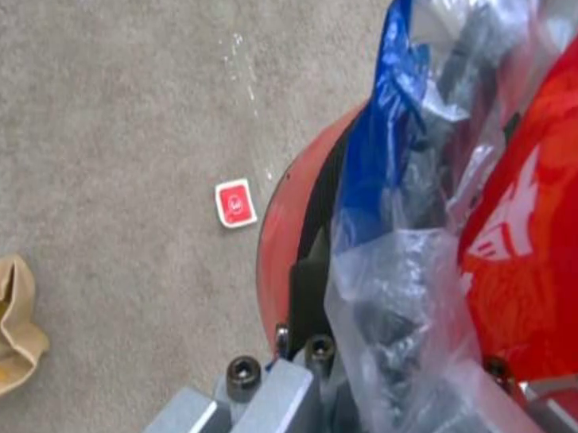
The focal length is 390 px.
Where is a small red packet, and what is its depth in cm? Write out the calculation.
Location: (234, 202)
Edges: (216, 209), (251, 200)
Size in the image = √((251 - 216)² + (209 - 200)²) = 36 px
True size ≈ 4.8 cm
Depth = focal length · true size / size in the image = 390 · 4.8 / 36 = 52.0 cm
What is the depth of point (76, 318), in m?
0.43
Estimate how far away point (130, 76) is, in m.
0.51
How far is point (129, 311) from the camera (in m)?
0.45
